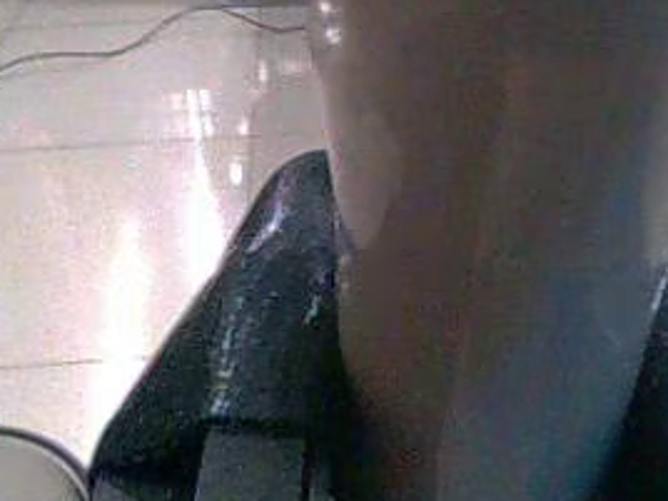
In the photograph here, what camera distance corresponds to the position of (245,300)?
6.7 centimetres

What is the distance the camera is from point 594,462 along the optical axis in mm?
66

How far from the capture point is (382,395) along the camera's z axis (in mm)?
64

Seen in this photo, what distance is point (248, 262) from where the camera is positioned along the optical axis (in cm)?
7.2

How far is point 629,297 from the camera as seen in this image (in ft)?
0.187

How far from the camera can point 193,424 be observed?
0.061 meters

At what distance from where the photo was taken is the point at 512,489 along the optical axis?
0.066 m

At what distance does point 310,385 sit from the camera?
0.063 m

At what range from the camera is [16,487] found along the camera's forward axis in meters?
0.779

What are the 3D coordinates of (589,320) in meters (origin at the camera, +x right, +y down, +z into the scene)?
(0.014, 0.004, 0.057)
